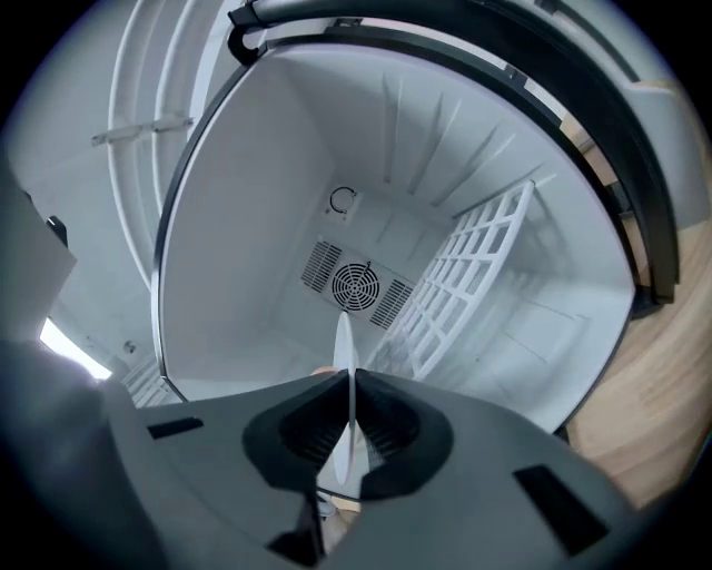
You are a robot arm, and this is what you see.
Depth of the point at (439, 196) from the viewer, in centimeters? Somewhere near 19.4 centimeters.
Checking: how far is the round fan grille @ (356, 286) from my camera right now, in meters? It's roughly 0.278 meters from the lens.
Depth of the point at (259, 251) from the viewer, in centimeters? Roughly 20.9 centimeters.
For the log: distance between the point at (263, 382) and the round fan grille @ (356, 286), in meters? About 0.211 meters apart.
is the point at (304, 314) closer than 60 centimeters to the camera yep
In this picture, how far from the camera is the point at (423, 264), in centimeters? Its depth is about 26.4 centimeters.
